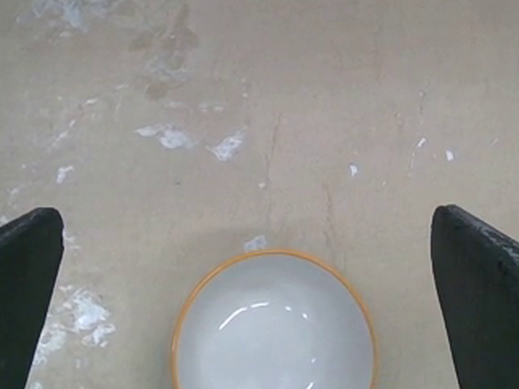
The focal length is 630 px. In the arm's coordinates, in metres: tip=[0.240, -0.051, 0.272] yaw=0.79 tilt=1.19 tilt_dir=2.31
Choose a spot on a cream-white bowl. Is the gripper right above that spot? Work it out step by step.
Cream-white bowl: pixel (273, 343)
Going straight down, the gripper lands at: (211, 296)
Offset right in the picture ≈ 0.039 m
Offset up in the picture ≈ -0.025 m
Picture right, in the arm's axes = (cos(yaw), sin(yaw)) = (cos(0.79), sin(0.79)) = (0.704, 0.710)
Picture up, in the arm's axes = (-sin(yaw), cos(yaw)) = (-0.710, 0.704)
Move = offset right * picture right + offset up * picture up = 0.039 * (0.704, 0.710) + (-0.025) * (-0.710, 0.704) = (0.045, 0.010) m
Goal = tip + move = (0.240, -0.051) + (0.045, 0.010) = (0.285, -0.041) m
Length of the move = sqrt(0.045^2 + 0.010^2) = 0.046 m
Lined up (within 0.02 m)? 0.046 >= 0.02, so no
